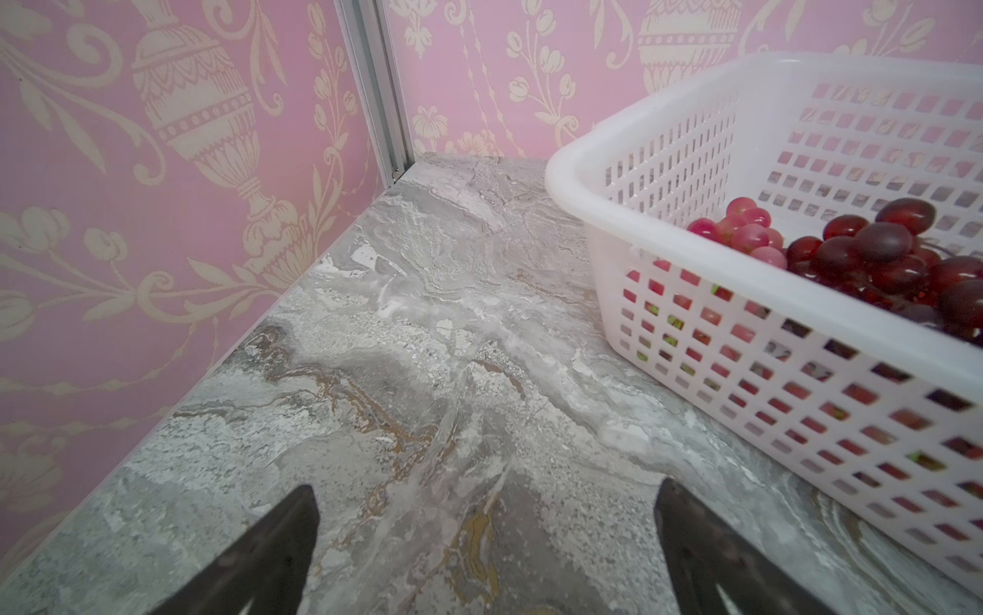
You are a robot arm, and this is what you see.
> From the tips of the fingers, how far forward along the approach axis is the white basket at x=848, y=389?
~2.4 cm
> To grab the white basket at x=848, y=389, do I steer left or right?
right
> Is it an upward or downward move in the gripper's image to point at the white basket at x=848, y=389?
up
